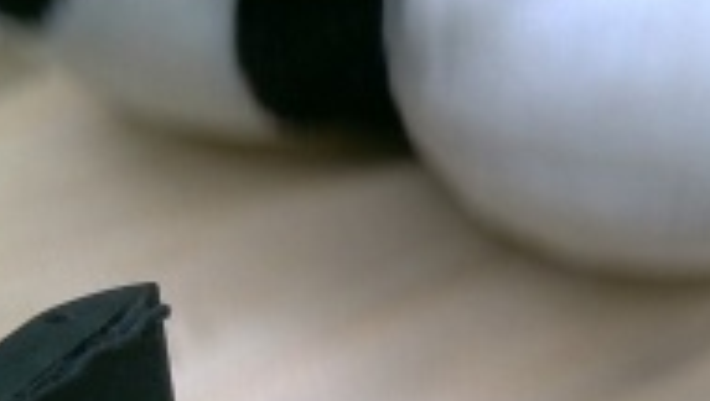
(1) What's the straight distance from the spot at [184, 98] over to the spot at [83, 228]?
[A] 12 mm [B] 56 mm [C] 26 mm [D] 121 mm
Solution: B
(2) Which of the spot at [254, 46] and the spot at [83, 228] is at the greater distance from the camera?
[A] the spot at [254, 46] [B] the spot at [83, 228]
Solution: B
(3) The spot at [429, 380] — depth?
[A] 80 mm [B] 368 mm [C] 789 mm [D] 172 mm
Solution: D
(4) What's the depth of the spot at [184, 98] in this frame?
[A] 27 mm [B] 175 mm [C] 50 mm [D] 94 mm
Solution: B
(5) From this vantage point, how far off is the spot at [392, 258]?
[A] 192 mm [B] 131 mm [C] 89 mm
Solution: A
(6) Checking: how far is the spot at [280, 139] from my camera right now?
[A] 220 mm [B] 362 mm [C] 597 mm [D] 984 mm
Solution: A
